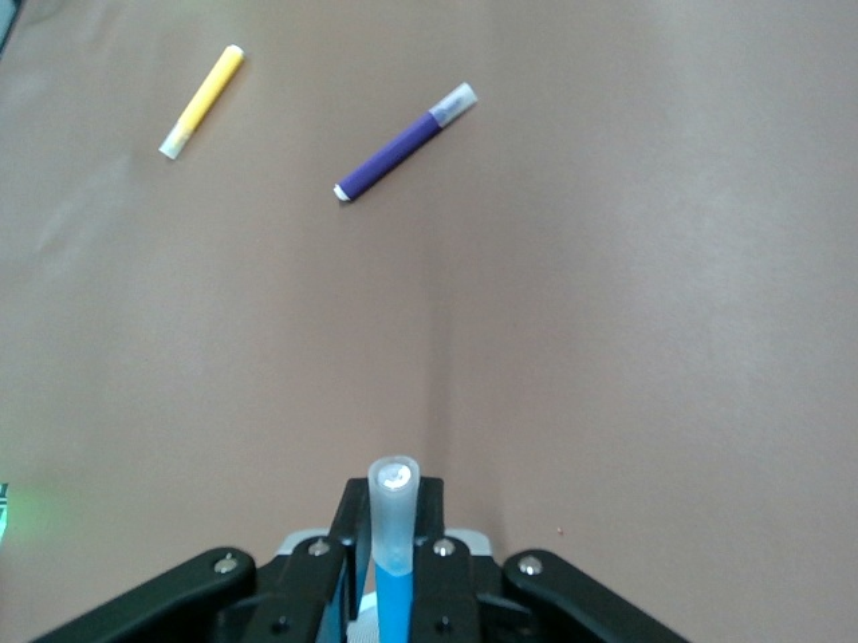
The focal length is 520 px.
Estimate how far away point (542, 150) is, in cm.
36.5
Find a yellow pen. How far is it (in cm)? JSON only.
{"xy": [200, 101], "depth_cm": 51.6}
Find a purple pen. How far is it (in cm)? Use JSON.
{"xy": [404, 141], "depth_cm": 40.1}
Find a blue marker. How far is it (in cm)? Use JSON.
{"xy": [392, 544], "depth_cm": 15.2}
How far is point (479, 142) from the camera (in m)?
0.387
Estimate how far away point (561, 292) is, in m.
0.330
